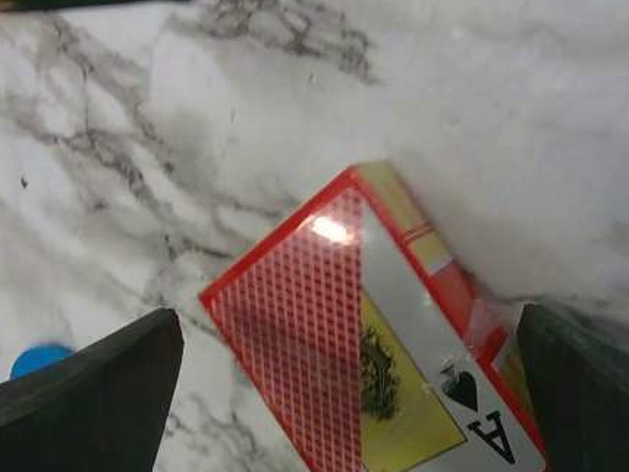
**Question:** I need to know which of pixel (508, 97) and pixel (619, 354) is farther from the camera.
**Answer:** Pixel (508, 97)

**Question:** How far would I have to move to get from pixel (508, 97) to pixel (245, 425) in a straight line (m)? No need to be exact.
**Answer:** Around 0.14 meters

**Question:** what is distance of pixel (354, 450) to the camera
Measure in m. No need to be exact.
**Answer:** Around 0.15 meters

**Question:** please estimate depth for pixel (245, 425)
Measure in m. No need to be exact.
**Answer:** Around 0.20 meters

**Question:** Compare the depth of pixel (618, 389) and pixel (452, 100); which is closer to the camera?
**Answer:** Pixel (618, 389)

